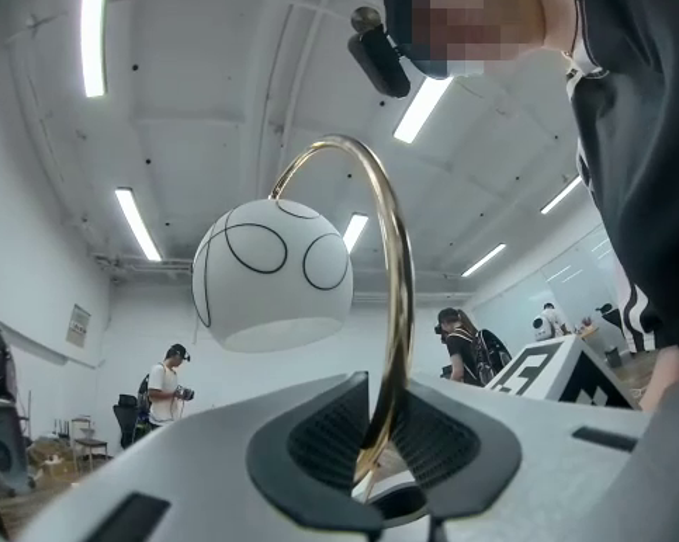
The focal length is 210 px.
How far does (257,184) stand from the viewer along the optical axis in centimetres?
243.0

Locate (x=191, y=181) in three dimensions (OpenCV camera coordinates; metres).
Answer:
(-1.815, -1.062, 2.321)

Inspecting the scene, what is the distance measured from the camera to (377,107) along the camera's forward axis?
2.03 meters

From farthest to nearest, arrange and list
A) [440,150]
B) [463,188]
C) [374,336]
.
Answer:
[374,336], [463,188], [440,150]

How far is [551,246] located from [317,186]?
4886mm

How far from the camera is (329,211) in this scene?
331.1 cm

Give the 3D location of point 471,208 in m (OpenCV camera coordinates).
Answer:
(2.538, -1.255, 3.582)

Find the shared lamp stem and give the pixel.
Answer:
(404, 295)

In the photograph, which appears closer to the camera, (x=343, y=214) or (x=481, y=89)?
(x=481, y=89)

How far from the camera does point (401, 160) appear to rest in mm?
2676

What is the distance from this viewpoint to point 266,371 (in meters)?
3.33

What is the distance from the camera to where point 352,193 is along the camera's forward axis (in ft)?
10.04

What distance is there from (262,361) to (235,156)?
2993 mm

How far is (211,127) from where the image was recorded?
1.85 metres

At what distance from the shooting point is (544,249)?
11.109 ft

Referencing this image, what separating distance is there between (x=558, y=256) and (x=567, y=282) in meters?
0.61

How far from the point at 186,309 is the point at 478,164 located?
537.8cm

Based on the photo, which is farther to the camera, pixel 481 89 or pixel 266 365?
pixel 266 365
